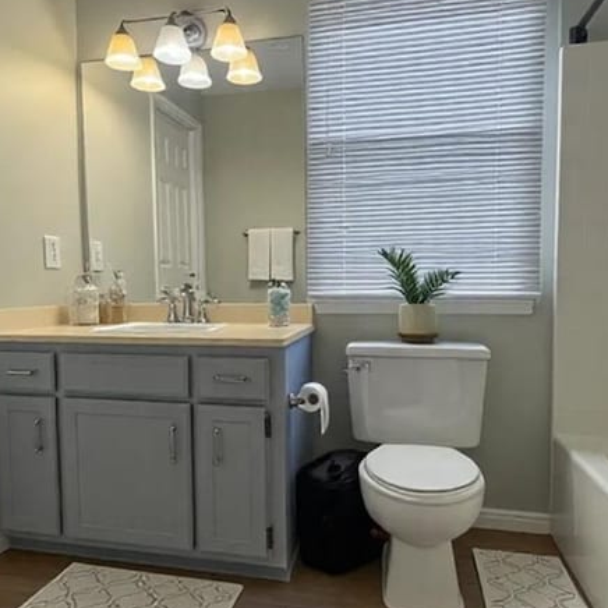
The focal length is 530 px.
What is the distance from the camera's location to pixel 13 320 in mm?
2005

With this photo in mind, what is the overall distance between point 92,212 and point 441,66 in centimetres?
162

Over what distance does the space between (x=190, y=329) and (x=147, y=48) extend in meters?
1.28

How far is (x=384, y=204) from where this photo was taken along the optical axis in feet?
7.09

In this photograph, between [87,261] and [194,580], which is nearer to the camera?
[194,580]

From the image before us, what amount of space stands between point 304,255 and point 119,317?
0.88 meters

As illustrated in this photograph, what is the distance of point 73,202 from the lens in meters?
2.37

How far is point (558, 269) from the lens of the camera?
1949mm

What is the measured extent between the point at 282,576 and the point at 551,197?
169 cm

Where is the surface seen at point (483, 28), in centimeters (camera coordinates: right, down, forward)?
(69, -105, 204)

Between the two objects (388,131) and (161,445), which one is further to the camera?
(388,131)

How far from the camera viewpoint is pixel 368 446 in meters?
2.17

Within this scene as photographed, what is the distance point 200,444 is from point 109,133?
151 cm

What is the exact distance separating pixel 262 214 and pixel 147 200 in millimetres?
545

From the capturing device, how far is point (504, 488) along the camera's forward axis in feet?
6.88

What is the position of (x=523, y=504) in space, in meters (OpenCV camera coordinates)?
(0.87, 0.80, 2.08)

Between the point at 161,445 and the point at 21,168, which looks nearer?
the point at 161,445

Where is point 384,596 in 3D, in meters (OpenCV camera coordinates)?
(0.25, 0.92, 1.63)

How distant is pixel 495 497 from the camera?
2.11 meters

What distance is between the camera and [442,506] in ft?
4.81

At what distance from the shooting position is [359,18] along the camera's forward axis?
6.98 feet
